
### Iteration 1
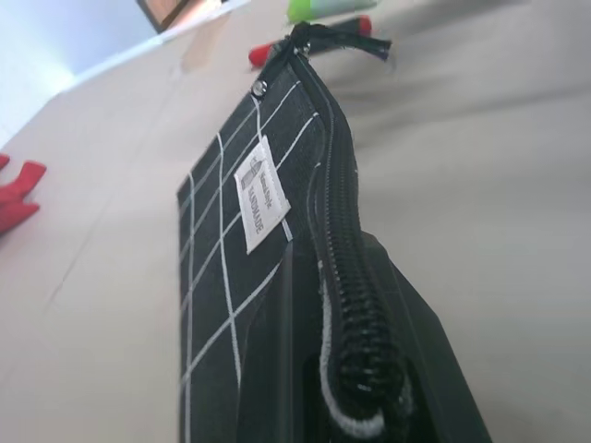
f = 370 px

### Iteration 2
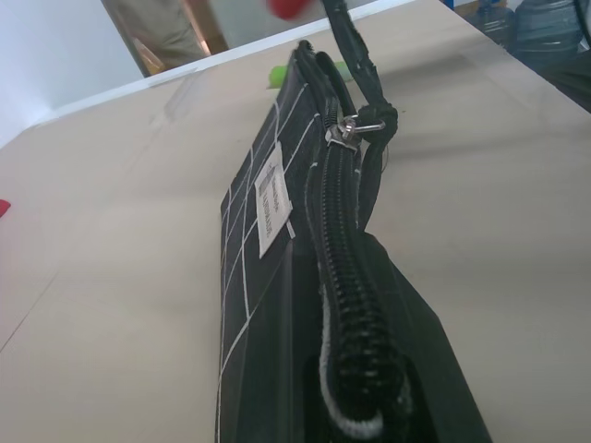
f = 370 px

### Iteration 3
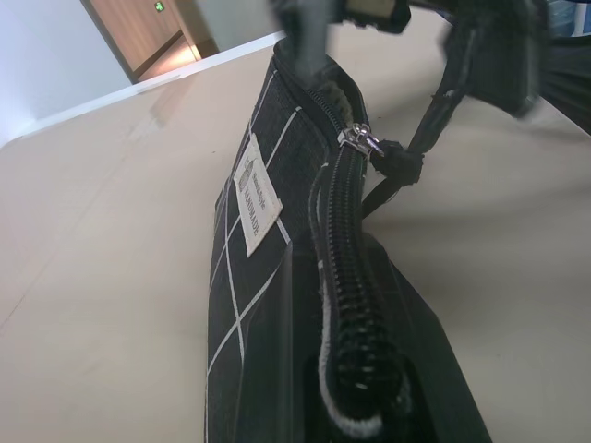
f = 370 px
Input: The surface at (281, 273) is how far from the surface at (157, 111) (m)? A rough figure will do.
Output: 0.54
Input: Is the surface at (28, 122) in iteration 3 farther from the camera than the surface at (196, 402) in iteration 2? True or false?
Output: true
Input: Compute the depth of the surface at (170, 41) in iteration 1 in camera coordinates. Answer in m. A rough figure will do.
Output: 0.68
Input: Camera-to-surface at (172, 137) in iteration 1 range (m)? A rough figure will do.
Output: 0.36
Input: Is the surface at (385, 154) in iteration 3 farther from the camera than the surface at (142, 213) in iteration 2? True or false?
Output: false
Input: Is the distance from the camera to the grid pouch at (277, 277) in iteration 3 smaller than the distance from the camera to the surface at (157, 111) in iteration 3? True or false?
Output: true
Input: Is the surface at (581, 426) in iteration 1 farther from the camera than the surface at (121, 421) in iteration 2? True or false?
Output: false
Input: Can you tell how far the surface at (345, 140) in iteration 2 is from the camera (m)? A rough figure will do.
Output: 0.10
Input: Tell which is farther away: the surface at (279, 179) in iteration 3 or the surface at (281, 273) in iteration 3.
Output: surface at (279, 179) in iteration 3
